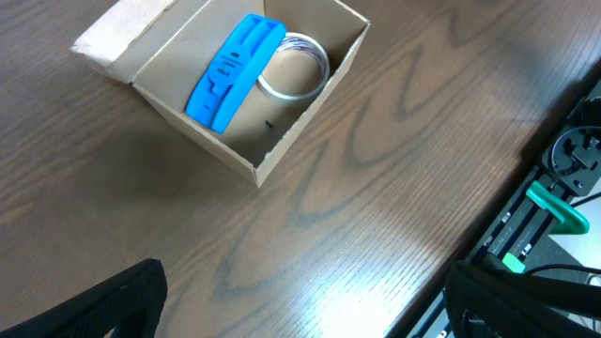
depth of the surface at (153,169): 35 cm
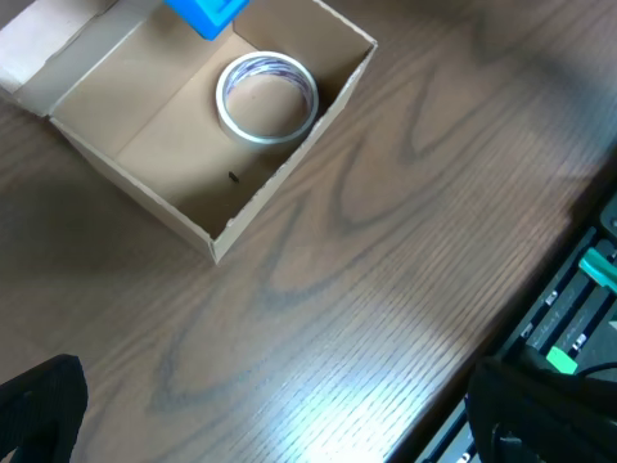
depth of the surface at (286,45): 37 cm
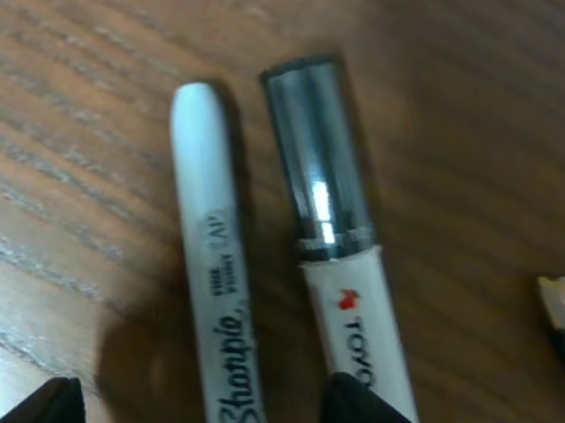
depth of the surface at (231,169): 11 cm
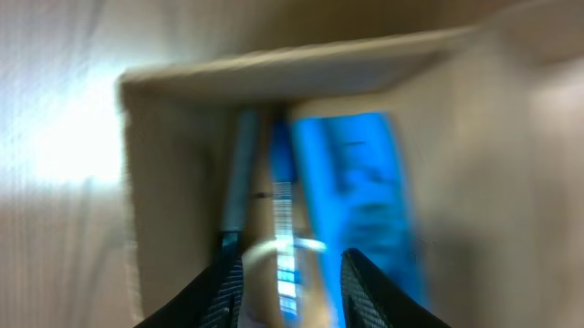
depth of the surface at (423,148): 21 cm
